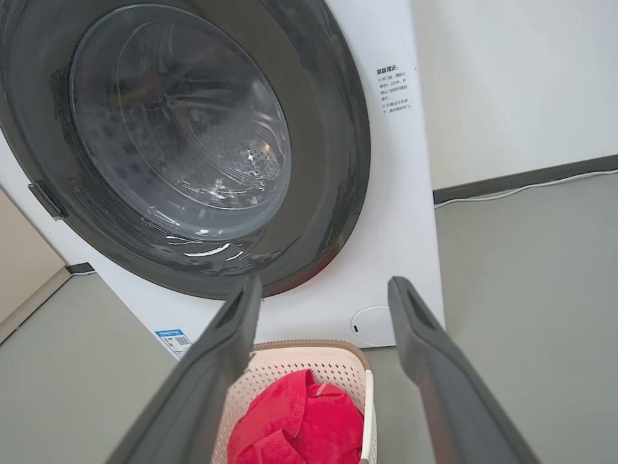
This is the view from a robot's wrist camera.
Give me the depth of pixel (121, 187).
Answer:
approximately 0.473 meters
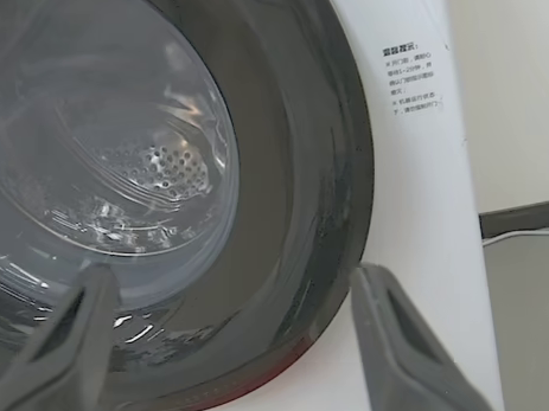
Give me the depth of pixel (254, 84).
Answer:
approximately 0.367 meters
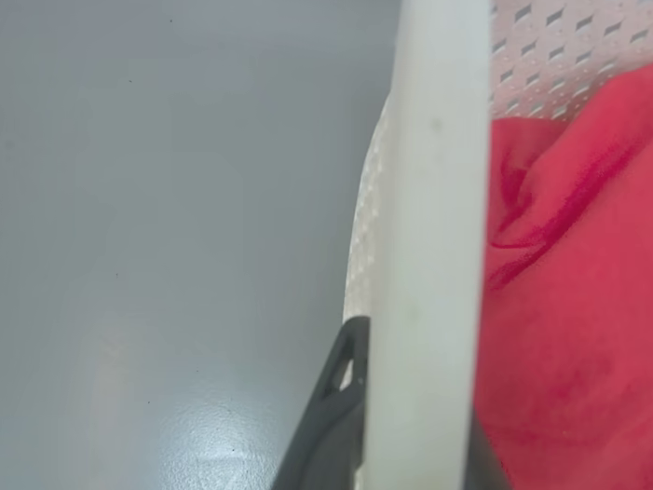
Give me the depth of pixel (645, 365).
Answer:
approximately 0.122 meters
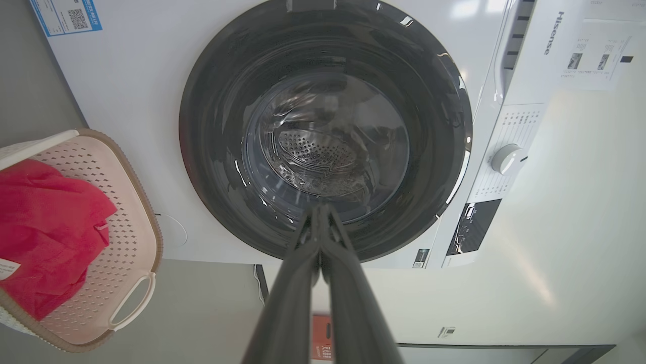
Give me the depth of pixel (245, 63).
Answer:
approximately 0.347 meters
